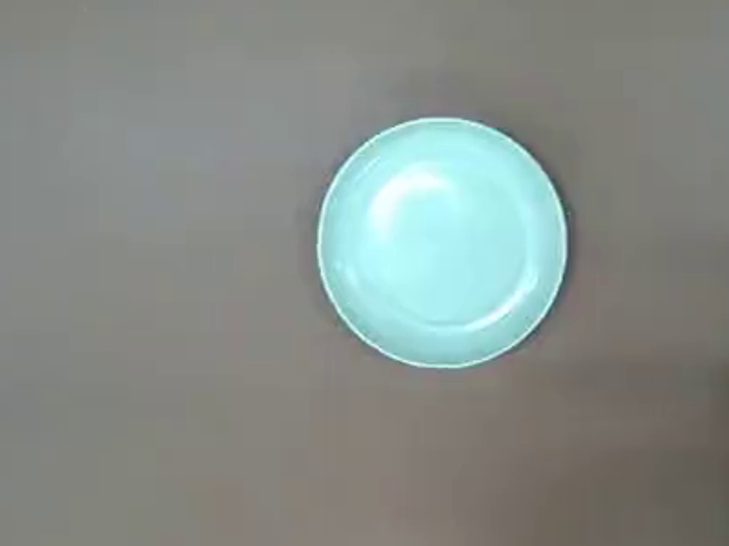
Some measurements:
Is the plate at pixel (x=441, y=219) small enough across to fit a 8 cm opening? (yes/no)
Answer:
no
